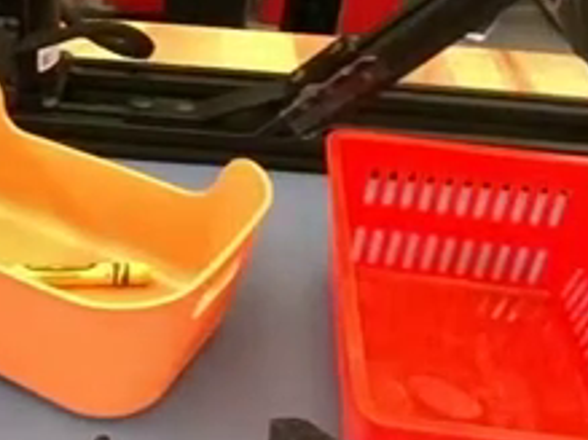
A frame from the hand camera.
Q: distance between the point at 393,49 and the point at 538,291? (in m) Answer in JSON.
Answer:
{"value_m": 0.119}
How much more distant from the viewpoint is the point at 393,49 than the point at 326,339? (in m) Answer in JSON.
Answer:
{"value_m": 0.070}
Which sits closer to the camera, the point at 296,162 or the point at 44,175, in this frame? Answer in JSON.
Answer:
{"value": "point at 44,175"}
